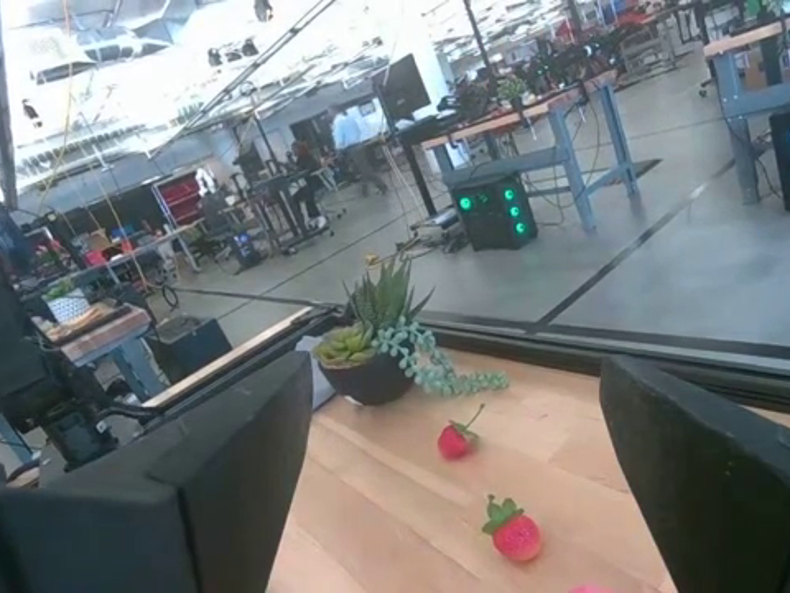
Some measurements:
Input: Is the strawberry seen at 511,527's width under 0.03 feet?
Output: Nope
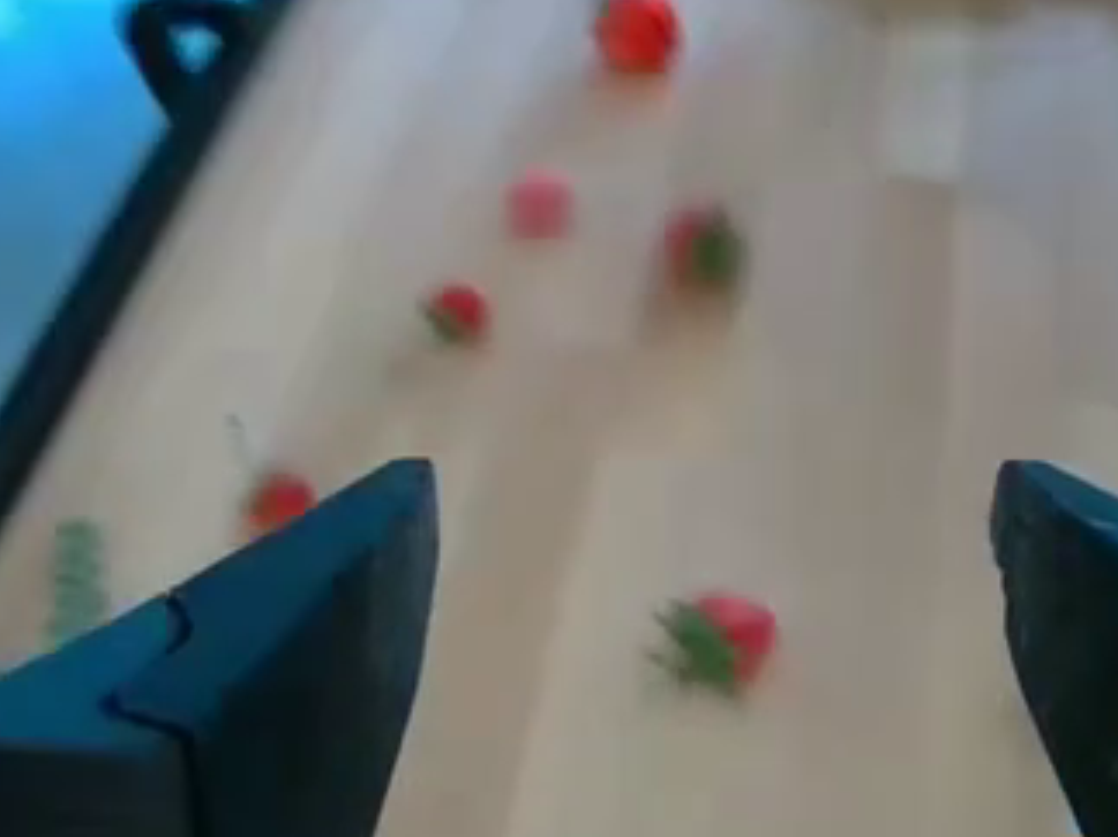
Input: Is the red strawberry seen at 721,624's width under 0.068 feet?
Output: Nope
